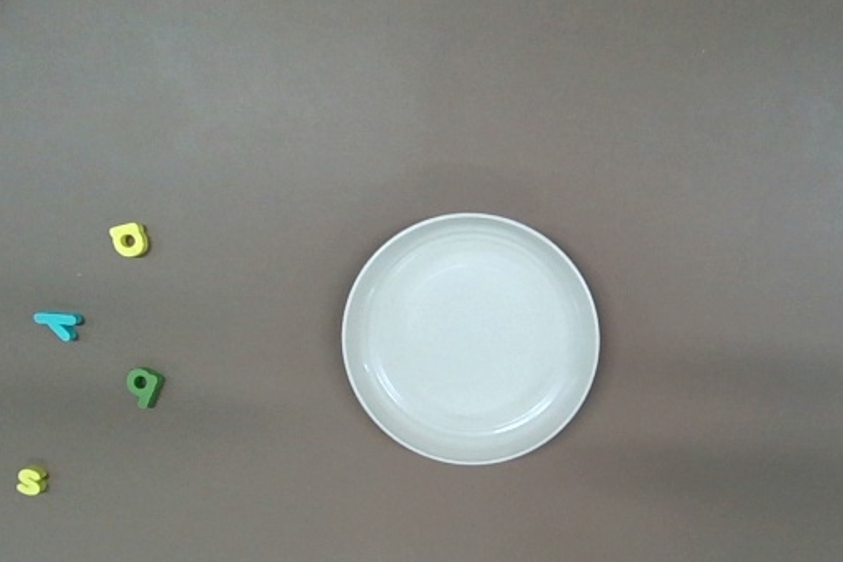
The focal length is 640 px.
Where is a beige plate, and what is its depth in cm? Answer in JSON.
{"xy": [471, 336], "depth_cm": 51.1}
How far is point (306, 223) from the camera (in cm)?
50.1
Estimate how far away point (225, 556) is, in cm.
57.4
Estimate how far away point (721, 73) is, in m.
0.46
